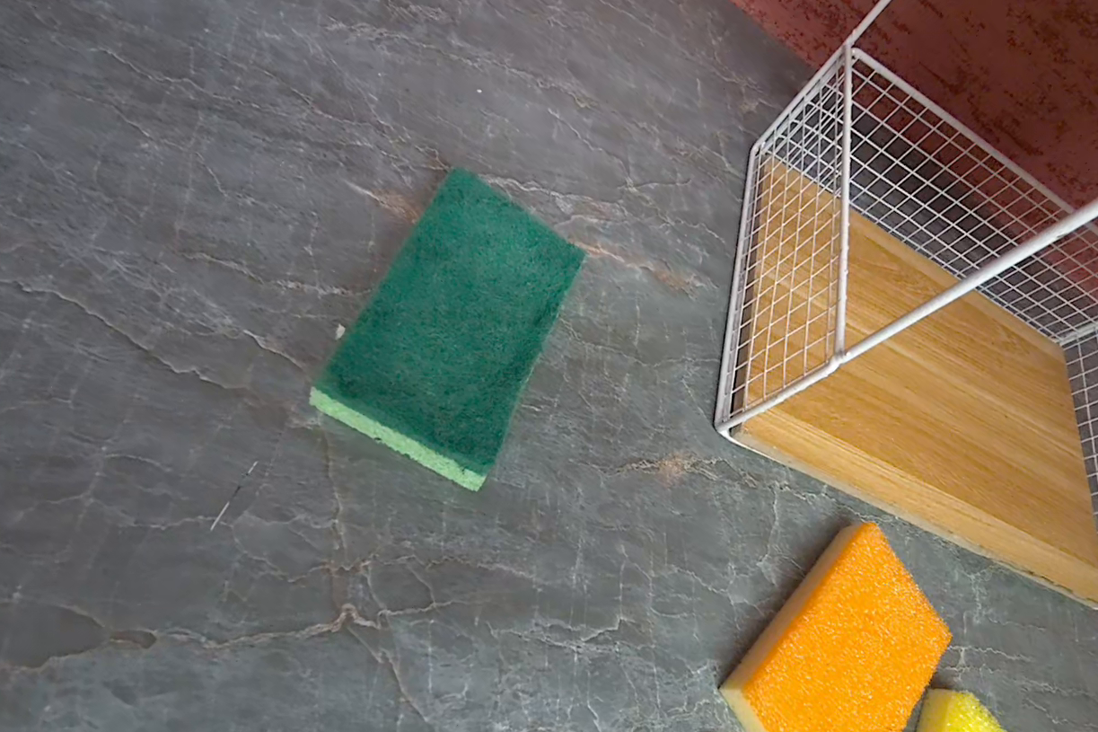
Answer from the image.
Measure the lone green sponge for me, longest side.
A: 6.0 centimeters B: 22.4 centimeters C: 11.6 centimeters
C
How wide is the lone green sponge, so I know how far to open the claw?
A: 3.1 centimeters B: 6.6 centimeters
B
